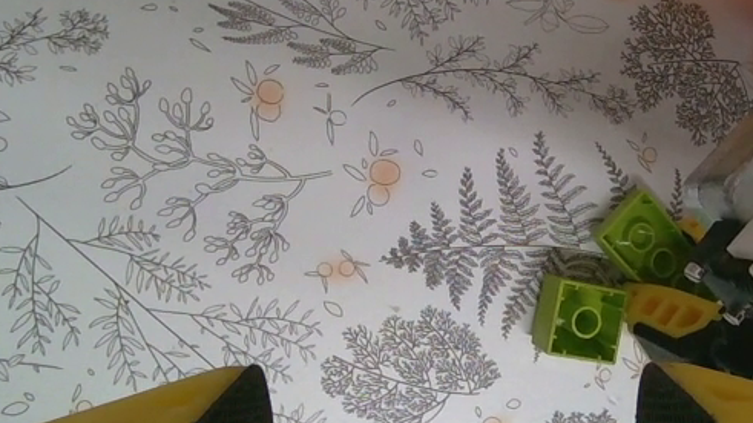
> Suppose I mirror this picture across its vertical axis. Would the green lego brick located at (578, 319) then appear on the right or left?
left
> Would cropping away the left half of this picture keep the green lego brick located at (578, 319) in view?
yes
